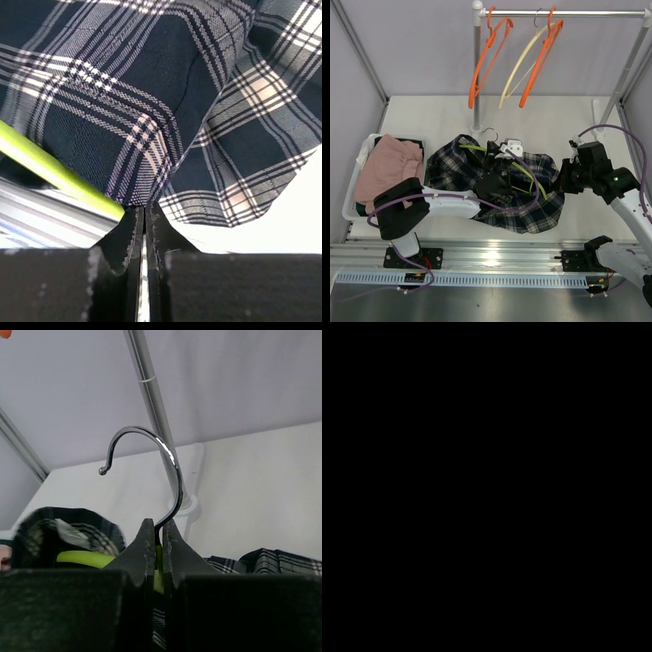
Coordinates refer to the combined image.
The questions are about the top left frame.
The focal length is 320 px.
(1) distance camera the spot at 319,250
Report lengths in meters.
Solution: 0.305m
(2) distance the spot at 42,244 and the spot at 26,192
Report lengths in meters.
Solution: 0.078m
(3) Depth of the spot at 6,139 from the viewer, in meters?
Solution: 0.140m
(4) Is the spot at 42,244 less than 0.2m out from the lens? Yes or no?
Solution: no
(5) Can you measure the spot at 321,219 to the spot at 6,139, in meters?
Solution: 0.266m
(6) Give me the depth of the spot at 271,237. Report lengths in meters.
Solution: 0.313m
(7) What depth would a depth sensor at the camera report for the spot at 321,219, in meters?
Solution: 0.295m
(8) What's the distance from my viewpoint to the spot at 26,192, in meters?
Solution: 0.444m
